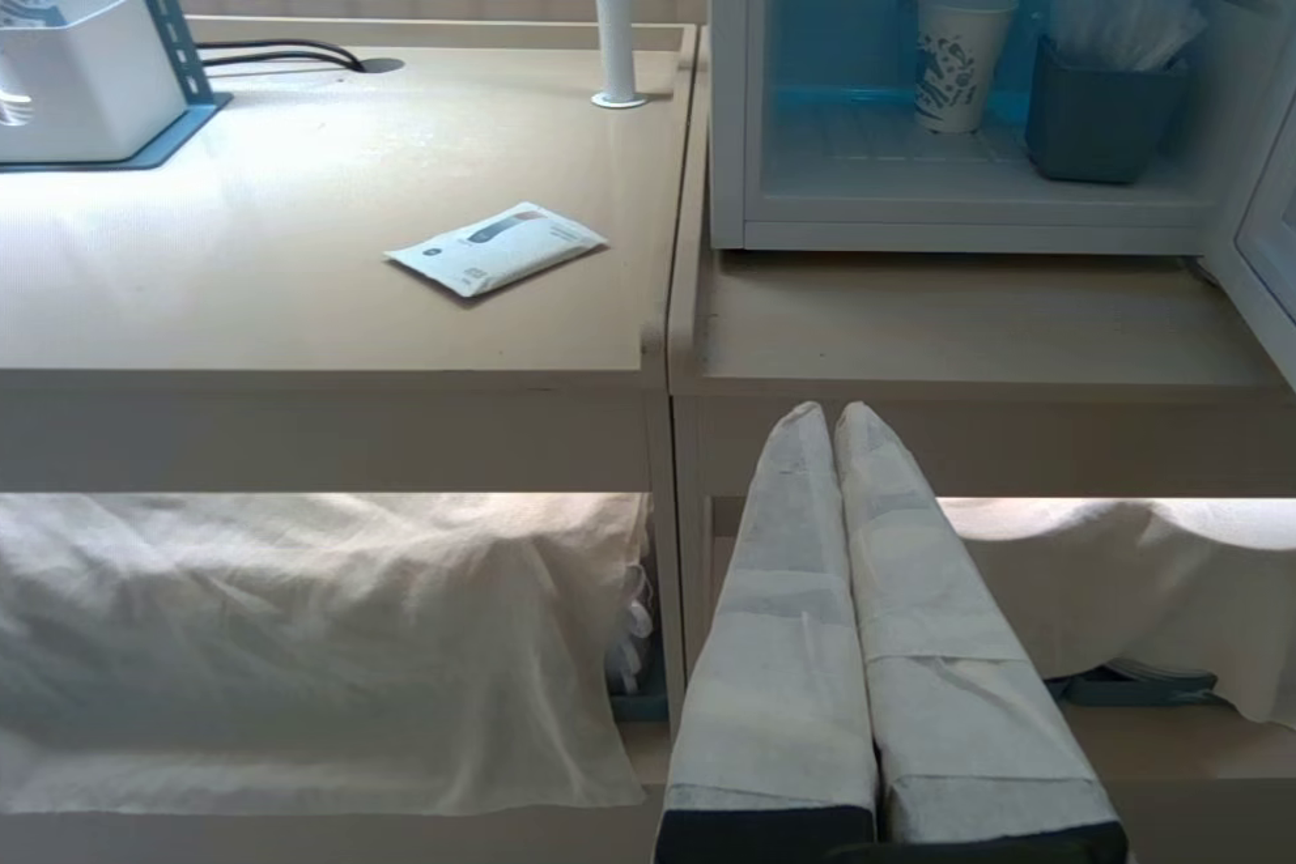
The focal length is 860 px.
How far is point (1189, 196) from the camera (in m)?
0.590
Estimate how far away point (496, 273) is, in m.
0.575
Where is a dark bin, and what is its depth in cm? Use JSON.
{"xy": [1103, 113], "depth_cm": 56.2}
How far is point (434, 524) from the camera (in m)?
0.813
